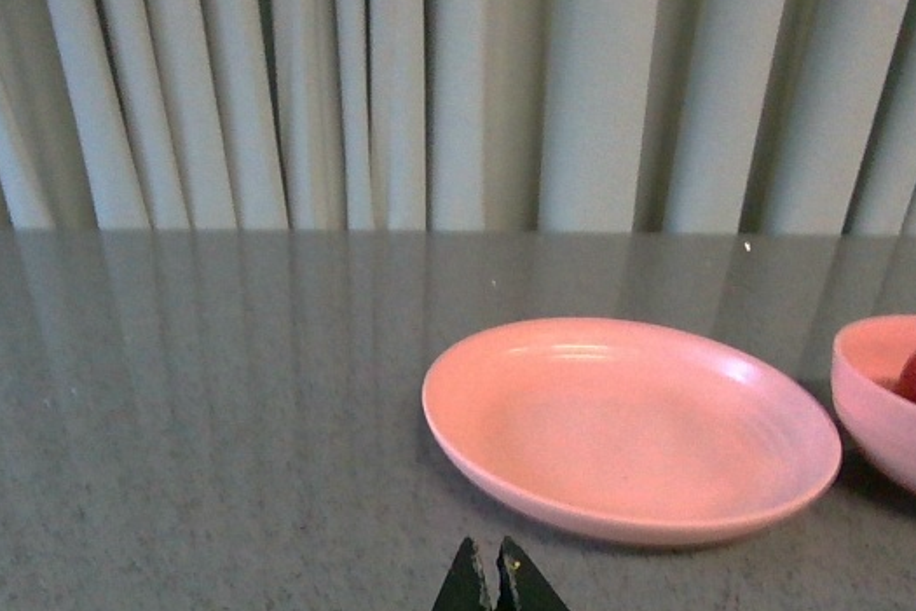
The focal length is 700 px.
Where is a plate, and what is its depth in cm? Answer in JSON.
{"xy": [634, 433], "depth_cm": 36.0}
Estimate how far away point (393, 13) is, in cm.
60.2
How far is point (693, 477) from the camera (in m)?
0.33
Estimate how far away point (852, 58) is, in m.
0.61
